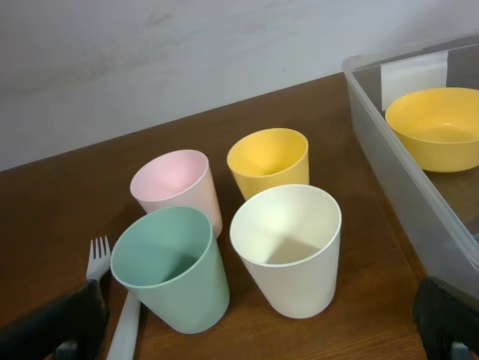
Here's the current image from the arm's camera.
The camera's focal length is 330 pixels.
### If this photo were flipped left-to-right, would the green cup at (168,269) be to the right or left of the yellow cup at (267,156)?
right

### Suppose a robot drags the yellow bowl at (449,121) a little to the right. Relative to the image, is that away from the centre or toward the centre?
away from the centre

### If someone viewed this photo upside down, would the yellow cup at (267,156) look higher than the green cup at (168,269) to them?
no

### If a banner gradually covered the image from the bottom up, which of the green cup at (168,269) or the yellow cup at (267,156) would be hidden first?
the green cup

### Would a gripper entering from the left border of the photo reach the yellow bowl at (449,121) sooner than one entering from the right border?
no

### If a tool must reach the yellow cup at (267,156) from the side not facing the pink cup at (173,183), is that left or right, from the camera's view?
right

